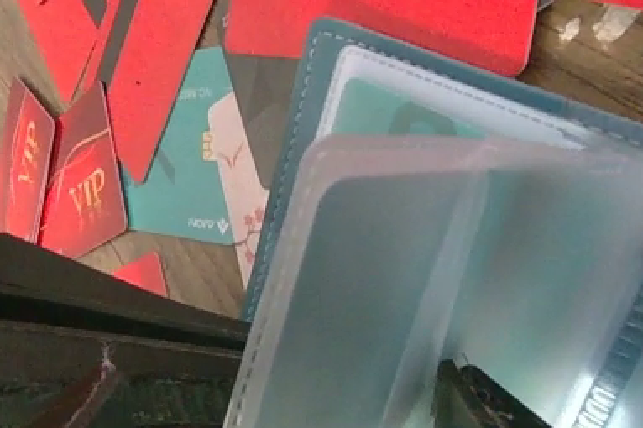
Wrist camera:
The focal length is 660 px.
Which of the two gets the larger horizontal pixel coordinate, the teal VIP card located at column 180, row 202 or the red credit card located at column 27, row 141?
the teal VIP card

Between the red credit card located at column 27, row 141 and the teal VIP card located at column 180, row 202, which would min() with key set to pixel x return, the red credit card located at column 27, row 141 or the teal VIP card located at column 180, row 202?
the red credit card

